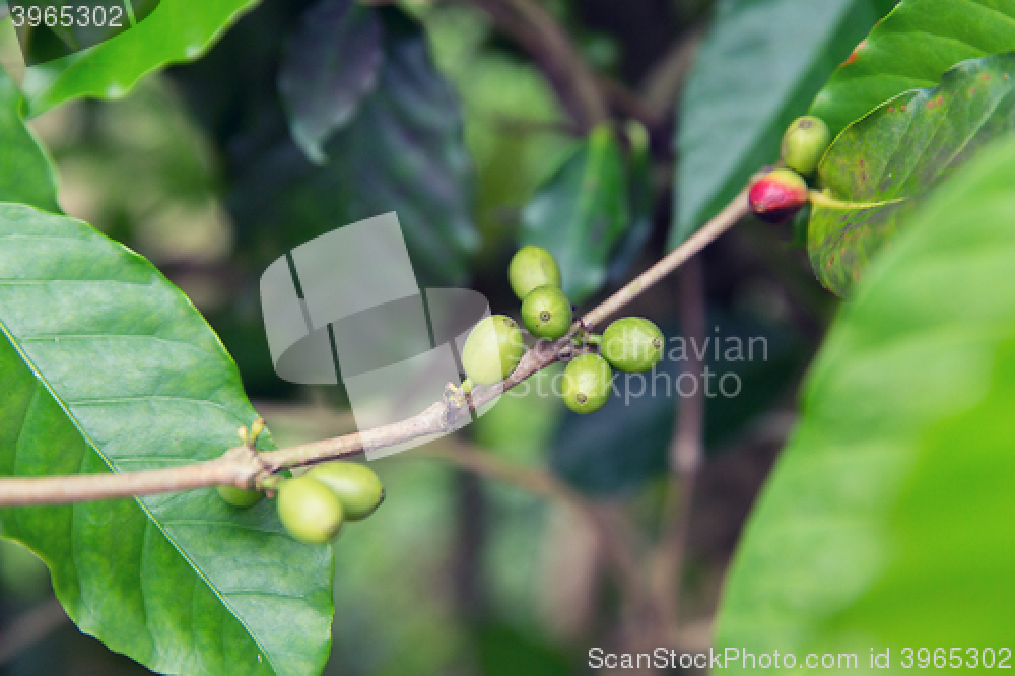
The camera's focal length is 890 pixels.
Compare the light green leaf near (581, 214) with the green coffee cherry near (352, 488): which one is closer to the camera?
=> The green coffee cherry.
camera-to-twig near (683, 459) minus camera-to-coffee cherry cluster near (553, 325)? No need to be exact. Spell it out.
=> One hundred thirty-nine millimetres.
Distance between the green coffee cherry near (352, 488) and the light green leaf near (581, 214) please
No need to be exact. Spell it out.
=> One hundred thirty-five millimetres.
